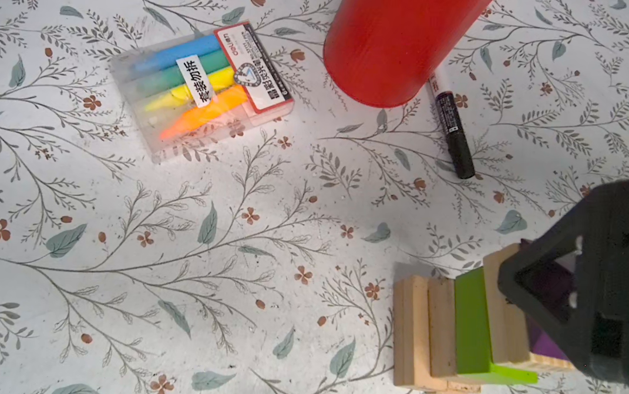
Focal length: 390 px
**Question:** Say how far the spot at pixel (354, 49) is from the spot at pixel (194, 393). (Unit: centimeters)
**Answer:** 30.1 centimetres

**Question:** The spot at pixel (409, 183) or the spot at pixel (619, 72): which one is nearer the camera?
**Answer:** the spot at pixel (409, 183)

**Question:** Which one is closer up, the spot at pixel (217, 239) or the spot at pixel (565, 161)?
**Answer:** the spot at pixel (217, 239)

